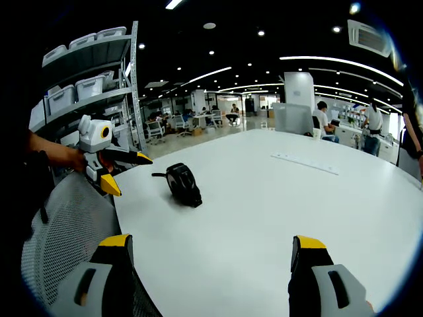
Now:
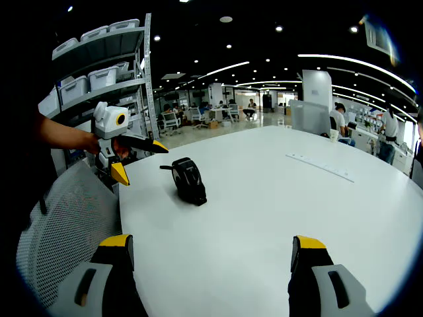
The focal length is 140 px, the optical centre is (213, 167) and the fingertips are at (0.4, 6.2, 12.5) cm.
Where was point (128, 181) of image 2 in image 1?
[120, 191]
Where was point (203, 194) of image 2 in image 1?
[199, 196]
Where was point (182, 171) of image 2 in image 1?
[177, 175]
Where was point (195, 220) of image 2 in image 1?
[193, 223]
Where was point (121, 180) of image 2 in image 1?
[112, 191]
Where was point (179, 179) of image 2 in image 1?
[175, 183]
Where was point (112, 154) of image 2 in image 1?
[99, 167]
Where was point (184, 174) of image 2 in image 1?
[180, 178]
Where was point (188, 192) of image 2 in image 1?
[184, 195]
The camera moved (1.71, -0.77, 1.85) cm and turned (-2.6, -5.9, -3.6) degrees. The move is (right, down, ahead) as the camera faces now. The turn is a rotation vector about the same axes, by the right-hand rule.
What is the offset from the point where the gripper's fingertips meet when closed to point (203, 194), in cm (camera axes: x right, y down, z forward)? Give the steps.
In image 1: (199, 196)
Lens distortion: small
Without the rotation = (199, 196) rotated by (2.6, 5.9, 3.6) degrees = (212, 189)
Parallax in x = 212 - 203 = 9 px, too small to triangulate
Depth by eye ≈ 29.6 cm
Right of the camera = (x - centre x) * depth / focal length = (203 - 213) * 29.6 / 140 = -2.1 cm
Down from the camera = (y - centre y) * depth / focal length = (194 - 167) * 29.6 / 140 = 5.7 cm
From the fingertips = (right, down, depth) - fingertips = (-2.1, 5.7, 29.6) - (0.4, 6.2, 12.5) = (-2.5, -0.5, 17.1) cm
Would closing now pinch that exact spot? no
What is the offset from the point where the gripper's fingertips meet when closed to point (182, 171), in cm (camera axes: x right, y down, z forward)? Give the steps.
In image 1: (177, 175)
Lens distortion: small
Without the rotation = (177, 175) rotated by (2.6, 5.9, 3.6) degrees = (192, 167)
Parallax in x = 192 - 182 = 10 px
Pixels from centre = 192 - 213 = -21 px
Depth = (focal length * move right - pixels from centre * move ahead) / parallax = (140 * 1.71 - (-21) * 1.85) / 10 = (239.4 - (-38.85)) / 10 = 278.25 / 10 = 27.8 cm
Right of the camera ≈ -6.4 cm
Down from the camera ≈ 0.7 cm
From the fingertips = (right, down, depth) - fingertips = (-6.4, 0.7, 27.8) - (0.4, 6.2, 12.5) = (-6.8, -5.5, 15.3) cm
Would closing now pinch that exact spot? no
